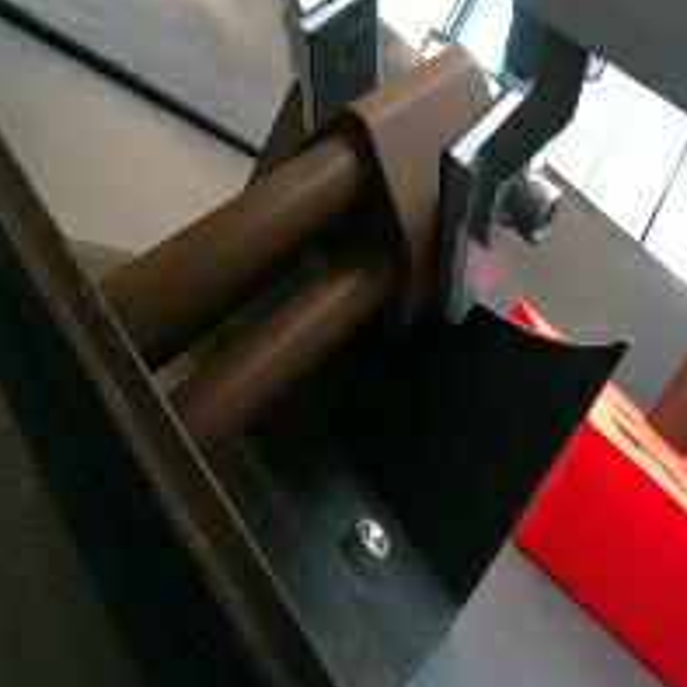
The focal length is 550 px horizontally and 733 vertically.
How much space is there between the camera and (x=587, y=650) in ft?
0.637

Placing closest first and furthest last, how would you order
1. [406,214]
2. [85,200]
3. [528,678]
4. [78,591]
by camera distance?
[78,591] < [406,214] < [528,678] < [85,200]

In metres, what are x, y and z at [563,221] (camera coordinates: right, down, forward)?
(0.230, -0.096, 0.553)

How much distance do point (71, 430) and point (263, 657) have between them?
0.072 metres

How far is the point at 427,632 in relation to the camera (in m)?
0.129

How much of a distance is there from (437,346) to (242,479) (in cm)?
5.9

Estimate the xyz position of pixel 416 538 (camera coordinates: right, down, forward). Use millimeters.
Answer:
(20, 41, 151)

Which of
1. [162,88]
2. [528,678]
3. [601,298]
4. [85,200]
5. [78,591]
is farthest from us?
[601,298]

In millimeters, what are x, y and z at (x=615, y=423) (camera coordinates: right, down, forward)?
(131, 29, 254)

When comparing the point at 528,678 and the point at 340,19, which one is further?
the point at 528,678

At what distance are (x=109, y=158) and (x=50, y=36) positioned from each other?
99 millimetres

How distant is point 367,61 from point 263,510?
8.9 centimetres

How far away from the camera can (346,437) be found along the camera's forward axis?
6.41 inches

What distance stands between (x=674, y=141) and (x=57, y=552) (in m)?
1.717

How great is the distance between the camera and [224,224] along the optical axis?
0.099 meters

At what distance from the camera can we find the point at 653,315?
504mm

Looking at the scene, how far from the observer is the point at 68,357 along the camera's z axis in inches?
3.05

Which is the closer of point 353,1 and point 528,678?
point 353,1

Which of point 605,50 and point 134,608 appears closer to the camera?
point 605,50

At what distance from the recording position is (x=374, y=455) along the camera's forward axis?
0.158 m

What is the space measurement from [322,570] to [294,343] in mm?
40

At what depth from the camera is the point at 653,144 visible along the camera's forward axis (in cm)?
144.6

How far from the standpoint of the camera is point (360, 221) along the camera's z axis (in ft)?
0.398
